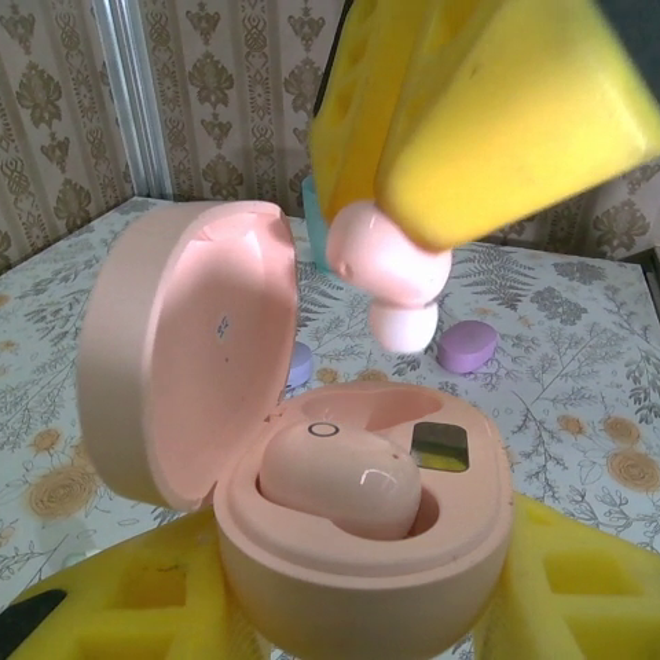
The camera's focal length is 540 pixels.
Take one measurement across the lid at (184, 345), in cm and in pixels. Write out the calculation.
Real span ≈ 3.7 cm
Endpoints: (153, 503), (213, 204)
Span in the image = √((213 − 153)² + (503 − 204)²) = 305 px
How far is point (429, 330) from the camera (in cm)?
9.1
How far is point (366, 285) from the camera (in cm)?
8.3
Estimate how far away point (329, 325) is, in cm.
52.9
